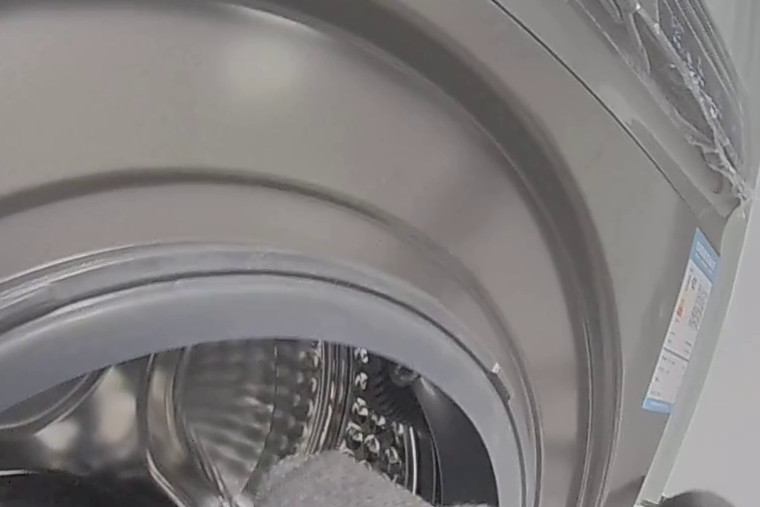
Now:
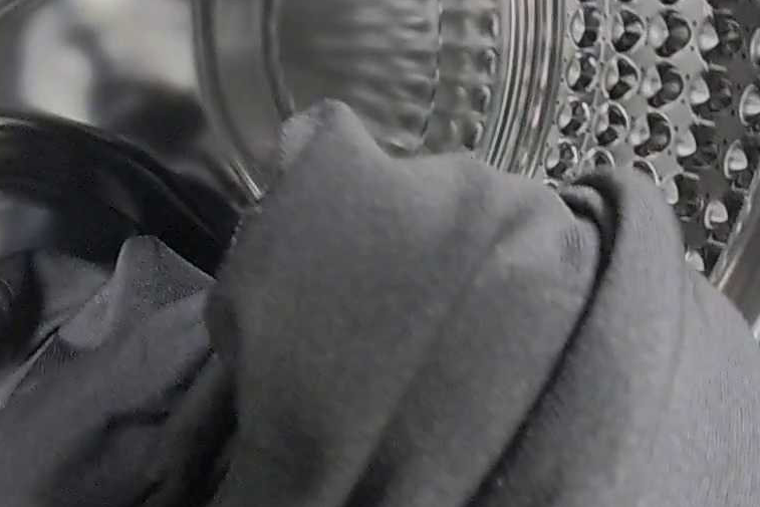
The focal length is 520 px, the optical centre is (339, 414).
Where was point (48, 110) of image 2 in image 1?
[58, 460]
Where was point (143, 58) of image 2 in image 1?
[109, 434]
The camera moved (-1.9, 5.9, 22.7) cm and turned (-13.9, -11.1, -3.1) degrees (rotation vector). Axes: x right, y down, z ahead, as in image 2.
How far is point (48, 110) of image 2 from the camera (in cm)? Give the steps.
In image 1: (58, 460)
Lens distortion: too large to triangulate
Estimated depth ≈ 18.6 cm
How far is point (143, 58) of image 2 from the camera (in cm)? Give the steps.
In image 1: (109, 434)
Lens distortion: too large to triangulate
Estimated depth ≈ 18.5 cm
